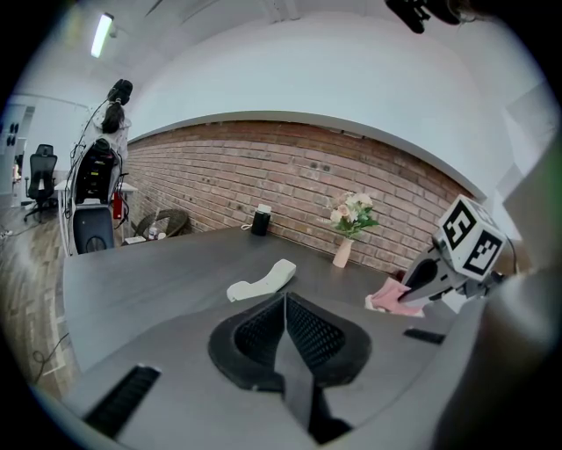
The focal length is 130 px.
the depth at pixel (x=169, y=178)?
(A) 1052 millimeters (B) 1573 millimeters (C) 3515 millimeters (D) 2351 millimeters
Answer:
(A)
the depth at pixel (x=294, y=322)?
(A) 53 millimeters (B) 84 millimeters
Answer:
(B)
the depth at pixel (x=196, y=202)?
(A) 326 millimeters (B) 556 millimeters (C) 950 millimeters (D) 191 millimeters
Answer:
(C)
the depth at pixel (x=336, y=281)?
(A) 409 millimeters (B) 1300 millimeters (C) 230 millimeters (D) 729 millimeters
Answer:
(A)
